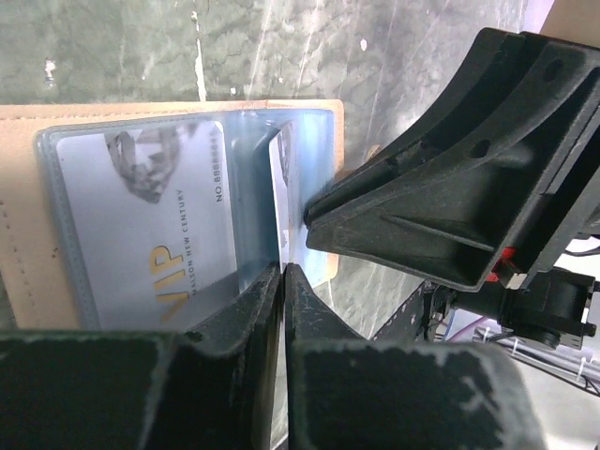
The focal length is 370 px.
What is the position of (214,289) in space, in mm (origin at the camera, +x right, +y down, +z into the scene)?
(-33, 24, 145)

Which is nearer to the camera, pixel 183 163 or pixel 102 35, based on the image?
pixel 102 35

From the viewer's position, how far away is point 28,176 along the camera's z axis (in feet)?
0.301

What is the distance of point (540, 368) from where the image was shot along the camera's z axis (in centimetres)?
63.6

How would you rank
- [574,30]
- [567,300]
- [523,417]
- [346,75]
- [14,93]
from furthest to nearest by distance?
1. [567,300]
2. [346,75]
3. [574,30]
4. [14,93]
5. [523,417]

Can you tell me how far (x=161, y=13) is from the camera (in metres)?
0.115

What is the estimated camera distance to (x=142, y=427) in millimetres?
29

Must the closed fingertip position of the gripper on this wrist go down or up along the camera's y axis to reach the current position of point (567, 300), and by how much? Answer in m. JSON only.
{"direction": "down", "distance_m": 0.058}

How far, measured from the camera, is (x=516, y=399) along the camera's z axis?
3.1 centimetres

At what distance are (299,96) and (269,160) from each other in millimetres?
41

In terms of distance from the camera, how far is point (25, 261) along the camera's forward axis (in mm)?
94

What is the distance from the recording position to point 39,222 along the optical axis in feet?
0.308

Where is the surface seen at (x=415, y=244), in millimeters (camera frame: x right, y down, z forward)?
(54, 8, 169)

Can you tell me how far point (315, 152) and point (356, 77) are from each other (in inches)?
2.38

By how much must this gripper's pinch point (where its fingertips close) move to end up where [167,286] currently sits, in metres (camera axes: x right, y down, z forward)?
(-0.047, 0.002, -0.021)

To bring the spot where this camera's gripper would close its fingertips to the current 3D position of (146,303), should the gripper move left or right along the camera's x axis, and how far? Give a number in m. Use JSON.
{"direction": "left", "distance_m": 0.052}

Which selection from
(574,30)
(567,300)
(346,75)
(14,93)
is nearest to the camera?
(14,93)

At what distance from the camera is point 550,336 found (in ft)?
1.258

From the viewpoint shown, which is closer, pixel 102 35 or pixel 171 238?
pixel 102 35

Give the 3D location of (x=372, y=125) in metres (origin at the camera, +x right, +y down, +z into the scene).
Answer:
(0.047, -0.066, 0.236)

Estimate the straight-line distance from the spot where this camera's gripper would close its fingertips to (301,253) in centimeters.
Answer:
4.0

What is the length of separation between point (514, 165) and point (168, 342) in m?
0.147

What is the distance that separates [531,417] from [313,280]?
17.8 centimetres

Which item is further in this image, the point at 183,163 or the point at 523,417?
the point at 183,163

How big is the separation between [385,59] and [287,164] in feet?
0.394

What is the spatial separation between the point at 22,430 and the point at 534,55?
0.605 ft

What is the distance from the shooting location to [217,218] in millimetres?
139
